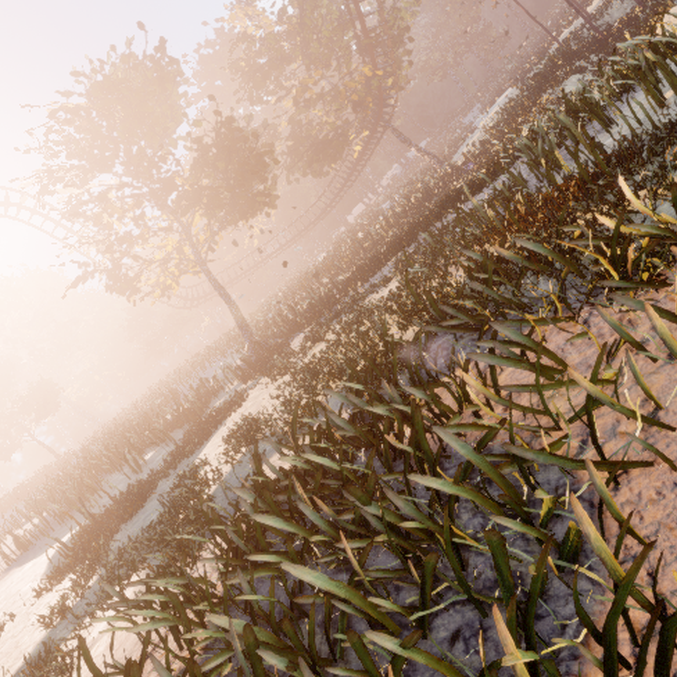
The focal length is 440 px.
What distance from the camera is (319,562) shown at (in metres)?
3.96

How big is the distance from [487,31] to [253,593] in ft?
320

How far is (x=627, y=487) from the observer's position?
2.59m

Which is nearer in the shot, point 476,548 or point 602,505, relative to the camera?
point 602,505

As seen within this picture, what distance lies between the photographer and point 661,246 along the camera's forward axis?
4.30m

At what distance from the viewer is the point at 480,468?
110 inches

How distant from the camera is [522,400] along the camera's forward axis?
4039mm

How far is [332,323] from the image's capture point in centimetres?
1461

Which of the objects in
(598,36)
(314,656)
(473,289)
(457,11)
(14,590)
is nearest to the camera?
(314,656)

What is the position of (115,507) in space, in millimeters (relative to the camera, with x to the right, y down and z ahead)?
(-6665, 5024, 13099)

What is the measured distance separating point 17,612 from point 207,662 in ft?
36.9

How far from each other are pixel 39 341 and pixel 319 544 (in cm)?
5567

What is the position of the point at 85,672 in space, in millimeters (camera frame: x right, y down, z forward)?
(-3465, 4550, 6017)

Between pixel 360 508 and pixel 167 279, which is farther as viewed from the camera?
pixel 167 279

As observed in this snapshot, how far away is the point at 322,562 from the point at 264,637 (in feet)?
3.22

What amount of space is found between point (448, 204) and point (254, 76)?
78.4 feet

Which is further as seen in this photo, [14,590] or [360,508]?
[14,590]

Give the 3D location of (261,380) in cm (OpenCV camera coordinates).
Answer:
(-280, 152, 1595)

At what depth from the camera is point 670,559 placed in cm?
213

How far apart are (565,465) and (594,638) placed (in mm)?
922

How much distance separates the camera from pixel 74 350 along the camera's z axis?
55.9 meters

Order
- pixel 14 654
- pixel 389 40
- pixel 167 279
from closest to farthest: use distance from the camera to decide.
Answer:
pixel 14 654 < pixel 167 279 < pixel 389 40

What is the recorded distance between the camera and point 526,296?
5.41 metres
